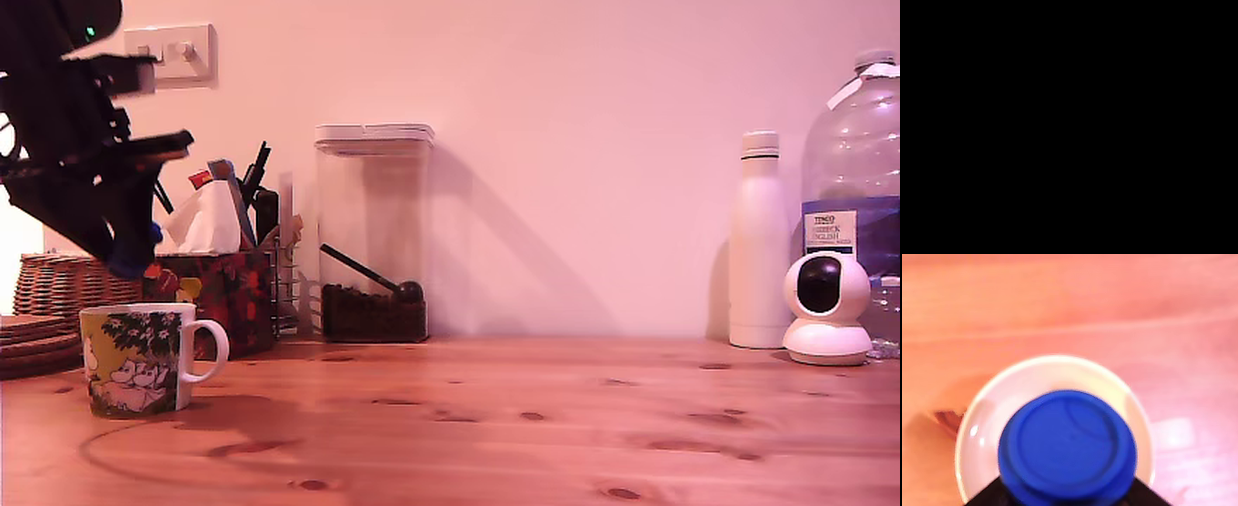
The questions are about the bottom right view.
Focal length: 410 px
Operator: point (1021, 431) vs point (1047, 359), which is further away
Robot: point (1047, 359)
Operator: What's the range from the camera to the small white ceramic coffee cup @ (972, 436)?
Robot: about 17.2 centimeters
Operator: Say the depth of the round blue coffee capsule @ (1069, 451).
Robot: about 9.2 centimeters
